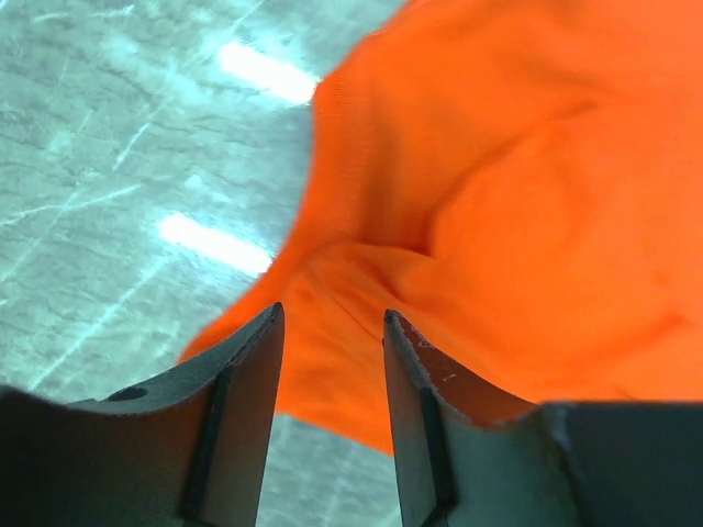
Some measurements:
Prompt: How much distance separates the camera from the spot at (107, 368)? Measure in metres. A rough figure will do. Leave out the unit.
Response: 0.25

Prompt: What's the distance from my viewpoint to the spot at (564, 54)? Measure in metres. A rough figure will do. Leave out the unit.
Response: 0.21

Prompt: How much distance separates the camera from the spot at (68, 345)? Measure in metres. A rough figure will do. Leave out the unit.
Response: 0.24

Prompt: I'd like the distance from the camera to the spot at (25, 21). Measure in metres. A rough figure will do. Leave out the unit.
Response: 0.19

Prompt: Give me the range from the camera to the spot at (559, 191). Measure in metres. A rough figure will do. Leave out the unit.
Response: 0.23

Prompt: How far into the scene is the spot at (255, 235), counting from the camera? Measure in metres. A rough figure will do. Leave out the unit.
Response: 0.23

